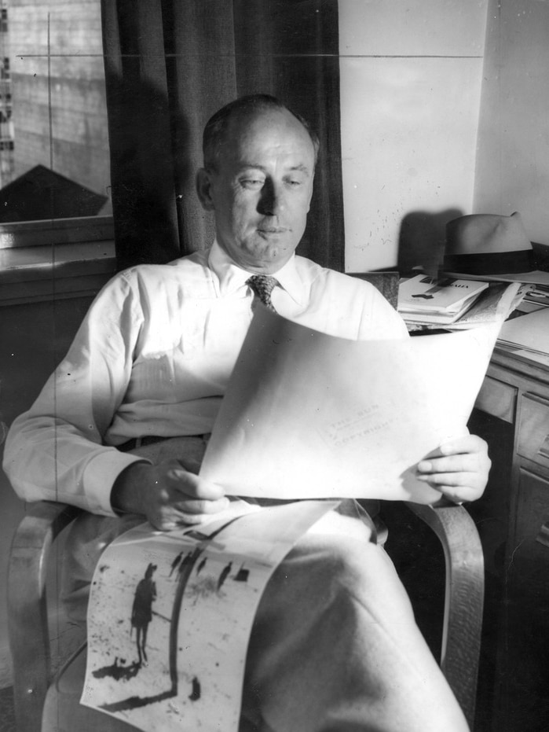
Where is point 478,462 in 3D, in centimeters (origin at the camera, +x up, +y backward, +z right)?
(-14, -91, 30)

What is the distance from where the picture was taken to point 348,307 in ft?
3.51

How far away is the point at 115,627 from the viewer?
82 centimetres

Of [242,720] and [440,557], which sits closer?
[242,720]

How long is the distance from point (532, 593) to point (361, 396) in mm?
634

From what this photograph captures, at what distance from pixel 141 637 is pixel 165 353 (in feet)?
1.40

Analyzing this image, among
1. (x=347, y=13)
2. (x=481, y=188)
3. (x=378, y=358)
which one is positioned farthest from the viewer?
(x=481, y=188)

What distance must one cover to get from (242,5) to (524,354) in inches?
29.3

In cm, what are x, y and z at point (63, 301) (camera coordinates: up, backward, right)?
(11, -101, -35)

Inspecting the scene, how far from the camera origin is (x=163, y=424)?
1.01m

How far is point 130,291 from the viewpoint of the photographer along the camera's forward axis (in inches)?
40.1

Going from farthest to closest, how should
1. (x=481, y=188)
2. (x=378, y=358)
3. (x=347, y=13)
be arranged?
1. (x=481, y=188)
2. (x=347, y=13)
3. (x=378, y=358)

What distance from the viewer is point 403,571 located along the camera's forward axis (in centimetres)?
101

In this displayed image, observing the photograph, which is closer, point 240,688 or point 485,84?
point 240,688

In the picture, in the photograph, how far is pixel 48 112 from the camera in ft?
3.07

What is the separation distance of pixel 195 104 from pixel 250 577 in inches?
27.2

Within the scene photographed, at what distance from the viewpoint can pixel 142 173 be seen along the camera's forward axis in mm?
971

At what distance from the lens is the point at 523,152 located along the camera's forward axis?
3.76 ft

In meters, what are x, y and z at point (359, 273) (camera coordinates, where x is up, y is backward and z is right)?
(0.17, -1.13, 0.16)

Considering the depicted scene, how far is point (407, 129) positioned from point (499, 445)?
652 millimetres

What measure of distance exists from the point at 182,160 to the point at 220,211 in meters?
0.10

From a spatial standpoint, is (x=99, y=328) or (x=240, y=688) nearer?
(x=240, y=688)

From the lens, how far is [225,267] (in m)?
1.03
